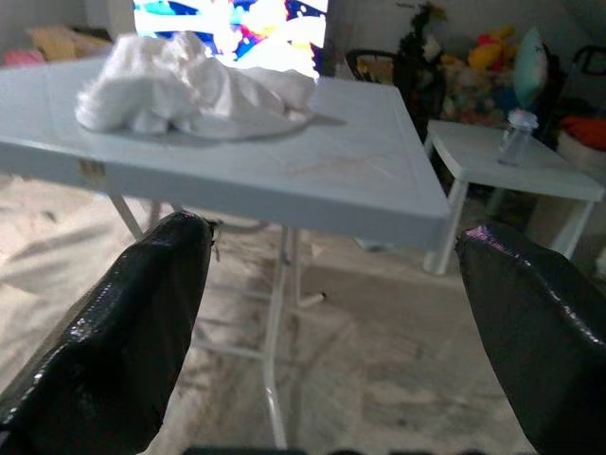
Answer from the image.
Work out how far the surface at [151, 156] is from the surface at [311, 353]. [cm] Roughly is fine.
around 84 centimeters

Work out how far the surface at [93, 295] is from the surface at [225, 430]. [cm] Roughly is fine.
around 96 centimeters

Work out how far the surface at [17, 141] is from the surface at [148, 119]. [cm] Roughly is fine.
around 14 centimeters

